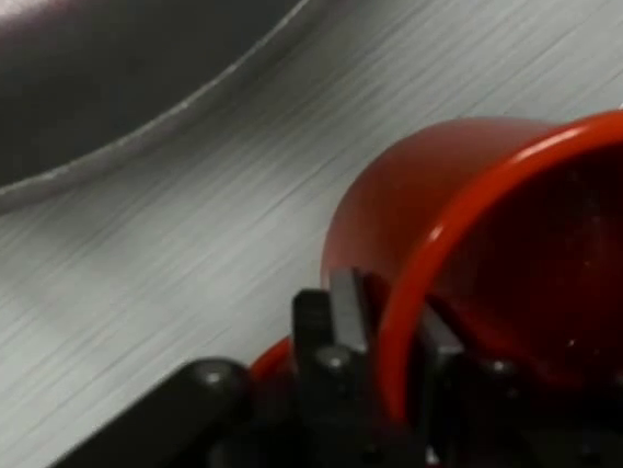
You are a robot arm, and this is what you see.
The camera is separated from the spot at (x=578, y=49) by 25 cm.
The spot at (x=306, y=228) sits 26 cm from the camera.
From the camera's viewpoint, the closer of the spot at (x=488, y=59) and the spot at (x=157, y=94) is the spot at (x=157, y=94).
From the spot at (x=475, y=275) to the red mug near (x=621, y=276) it is 4 cm.
The z-distance from the camera to the red mug near (x=621, y=276) is 22 cm.
